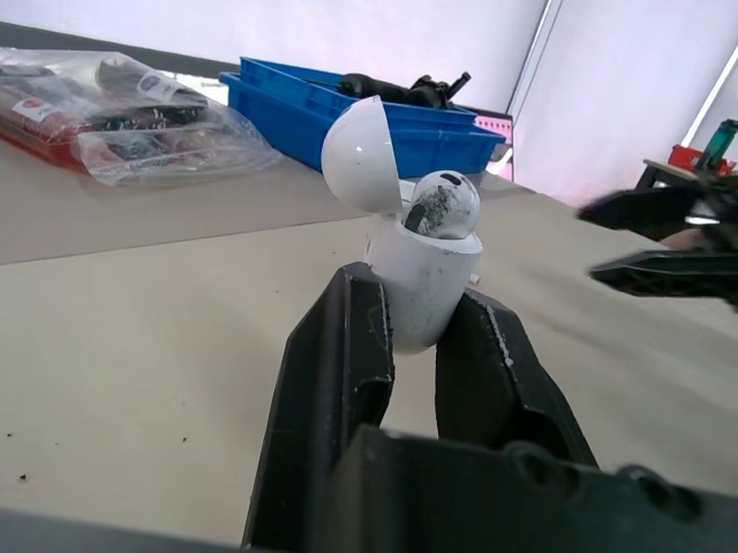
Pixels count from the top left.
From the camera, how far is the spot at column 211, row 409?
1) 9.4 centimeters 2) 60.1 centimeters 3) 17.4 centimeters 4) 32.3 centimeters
3
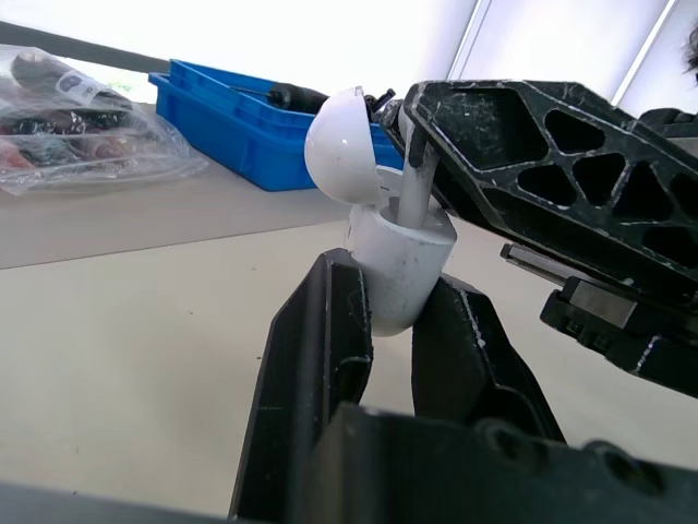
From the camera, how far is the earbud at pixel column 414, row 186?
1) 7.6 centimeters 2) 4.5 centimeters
1
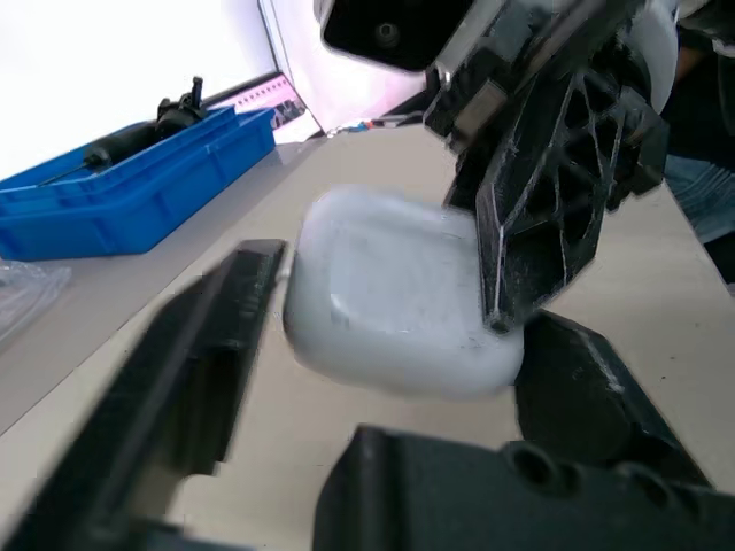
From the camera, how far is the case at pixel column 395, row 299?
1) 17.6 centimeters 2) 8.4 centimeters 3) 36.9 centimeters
2
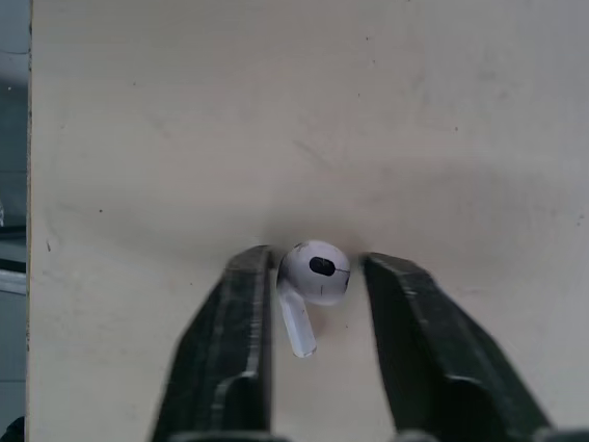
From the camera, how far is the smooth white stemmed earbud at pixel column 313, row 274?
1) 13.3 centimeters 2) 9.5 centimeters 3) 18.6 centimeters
2
